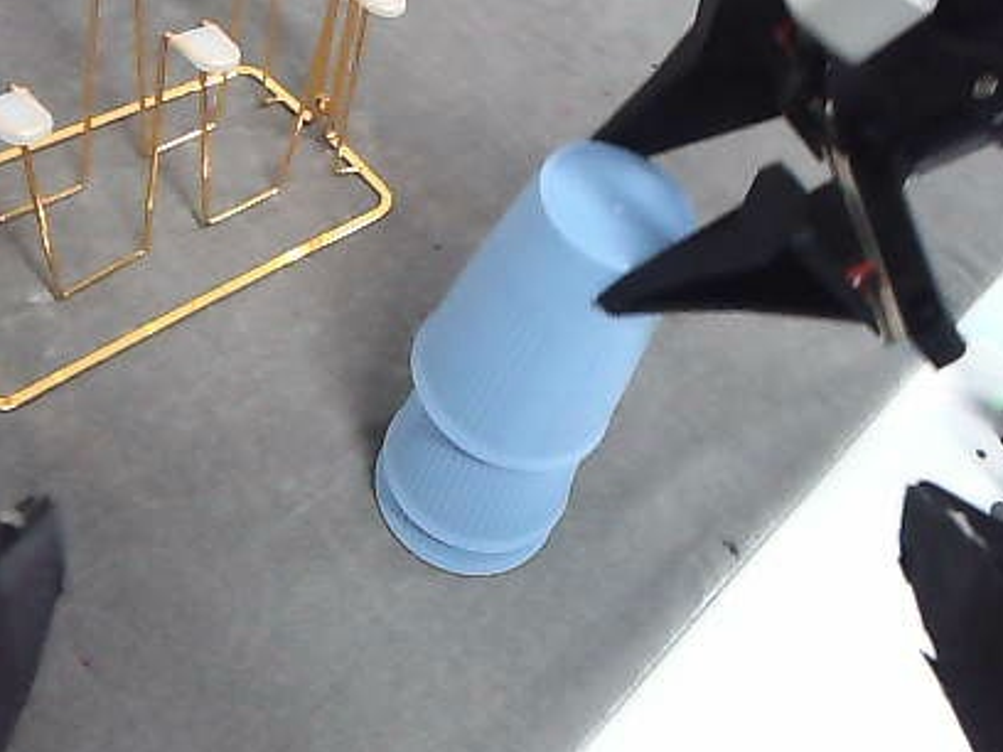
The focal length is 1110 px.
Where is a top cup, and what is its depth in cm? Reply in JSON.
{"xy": [539, 318], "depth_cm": 36.4}
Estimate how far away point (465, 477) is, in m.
0.43
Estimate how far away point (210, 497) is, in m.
0.47
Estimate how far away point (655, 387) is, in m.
0.57
